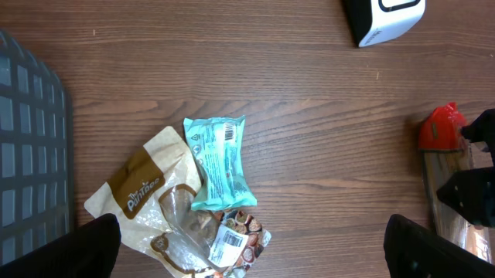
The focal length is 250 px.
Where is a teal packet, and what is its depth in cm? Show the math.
Position in the image: (213, 134)
Endpoints: (215, 117), (224, 208)
Span in pixels = √((224 - 215)² + (208 - 117)²) = 91 px
True span ≈ 12.5 cm
Depth = focal length · true span / span in pixels = 250 · 12.5 / 91 = 34.3 cm
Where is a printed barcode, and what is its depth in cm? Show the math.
Position in the image: (233, 240)
Endpoints: (224, 235), (240, 244)
Span in pixels = √((240 - 224)² + (244 - 235)²) = 18 px
True span ≈ 2.3 cm
Depth = focal length · true span / span in pixels = 250 · 2.3 / 18 = 31.9 cm
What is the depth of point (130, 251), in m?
0.332
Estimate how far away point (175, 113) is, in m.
0.354
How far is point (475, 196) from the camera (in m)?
0.294
